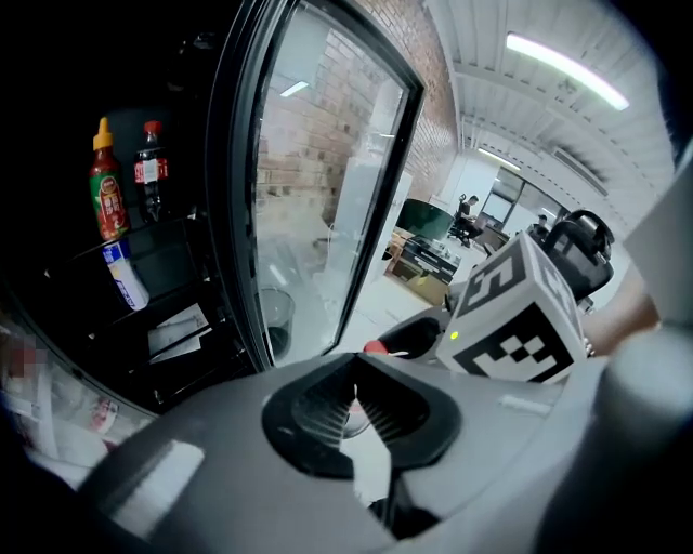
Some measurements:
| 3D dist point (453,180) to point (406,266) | 4044 mm |
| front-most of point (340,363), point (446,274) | point (340,363) |
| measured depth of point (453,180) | 3580 mm |
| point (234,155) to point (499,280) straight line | 245 mm |
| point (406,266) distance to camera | 1341 mm |
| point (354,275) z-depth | 535 mm |
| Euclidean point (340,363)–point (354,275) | 445 mm |
